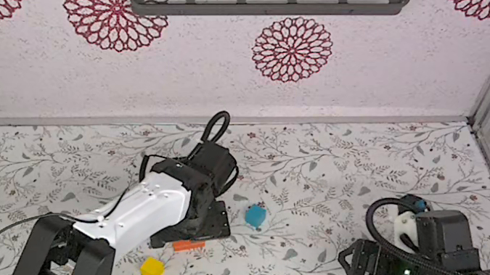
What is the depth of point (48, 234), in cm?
56.3
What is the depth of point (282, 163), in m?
1.166
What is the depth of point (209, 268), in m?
1.005
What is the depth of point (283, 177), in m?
1.143
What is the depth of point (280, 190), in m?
1.123
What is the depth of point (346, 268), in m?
0.834
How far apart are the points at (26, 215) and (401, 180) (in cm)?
77.6
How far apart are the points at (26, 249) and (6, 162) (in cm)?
64.9
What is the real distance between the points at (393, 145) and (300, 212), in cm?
29.7
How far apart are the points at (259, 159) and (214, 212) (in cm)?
30.2
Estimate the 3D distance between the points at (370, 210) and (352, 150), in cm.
46.0
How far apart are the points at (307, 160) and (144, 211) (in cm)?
61.4
